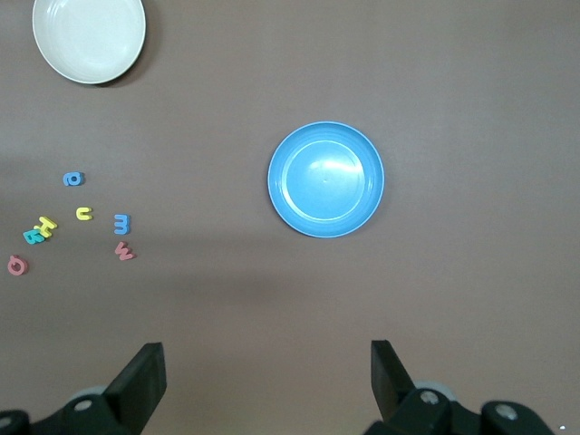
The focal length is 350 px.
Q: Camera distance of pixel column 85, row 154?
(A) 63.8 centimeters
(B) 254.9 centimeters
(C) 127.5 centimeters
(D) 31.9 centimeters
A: A
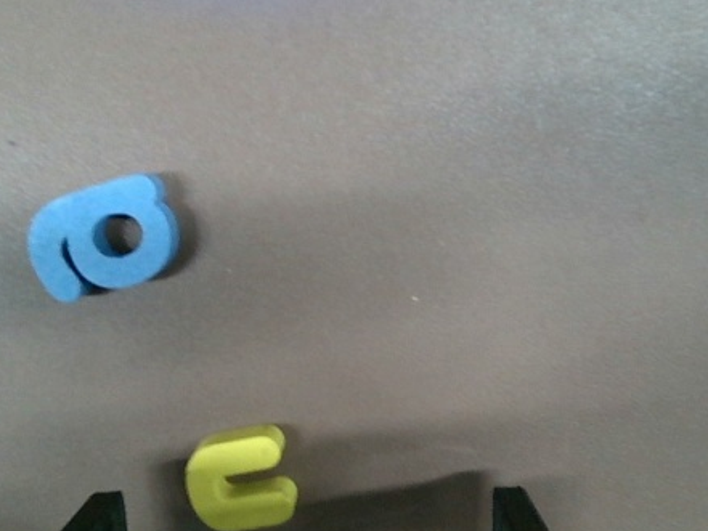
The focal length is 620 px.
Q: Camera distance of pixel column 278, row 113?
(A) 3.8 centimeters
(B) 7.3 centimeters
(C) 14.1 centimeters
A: C
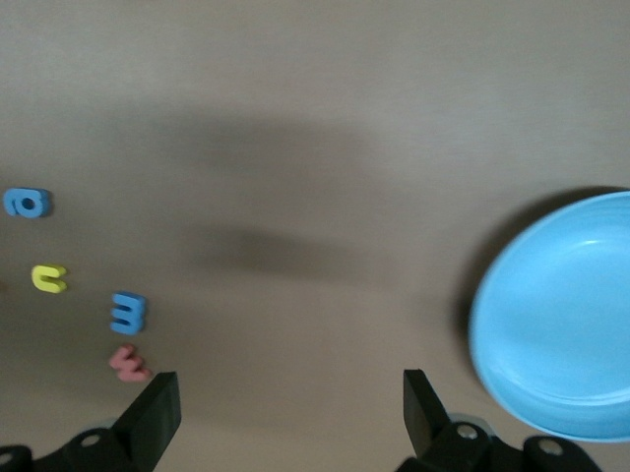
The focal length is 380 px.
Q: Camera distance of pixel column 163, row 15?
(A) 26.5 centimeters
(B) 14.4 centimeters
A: A
